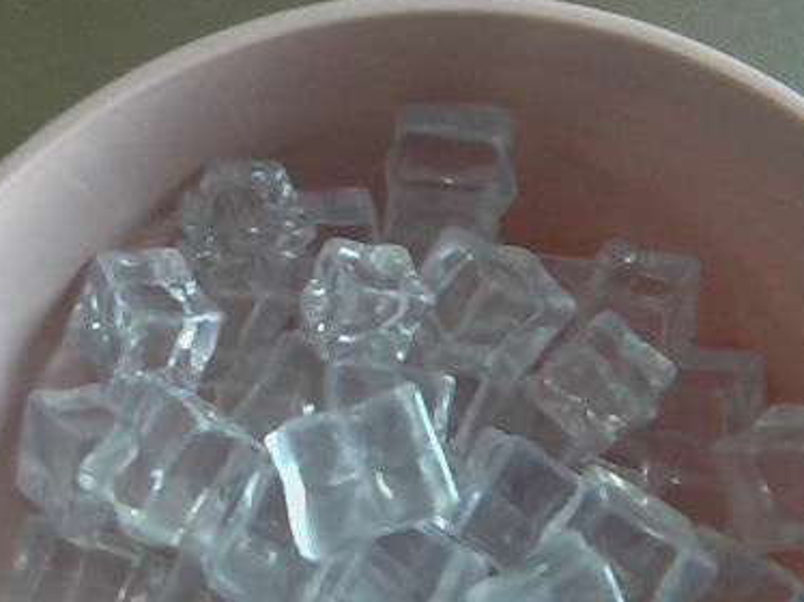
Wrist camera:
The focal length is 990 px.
Tell me if the ice at (364, 469) would slide into a 10 mm opening without touching the sides. True or false? false
Estimate the real-world distance between the pink bowl at (661, 142) and the ice at (364, 469). Reply in plain English. That's roughly 79 mm.
